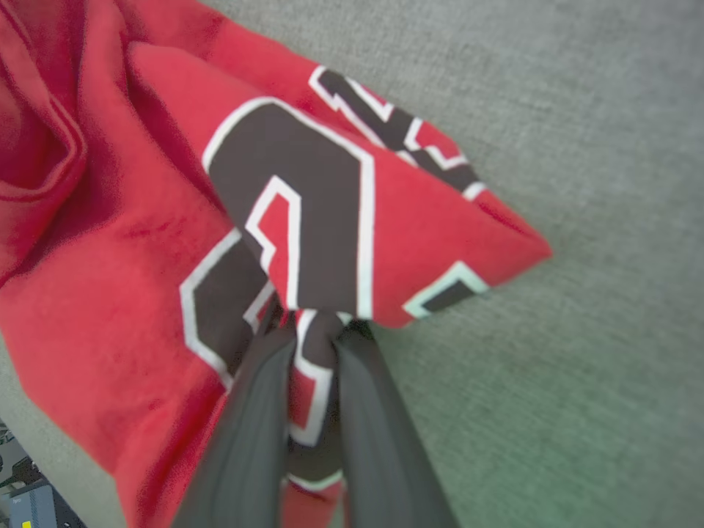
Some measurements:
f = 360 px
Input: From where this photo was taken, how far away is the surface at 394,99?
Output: It's 0.104 m away.
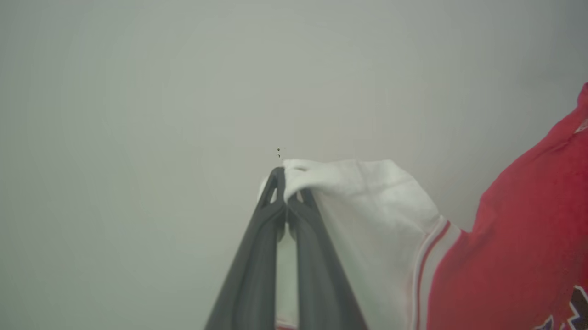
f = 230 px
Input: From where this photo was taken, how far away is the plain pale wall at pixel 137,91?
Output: It's 0.338 m away.
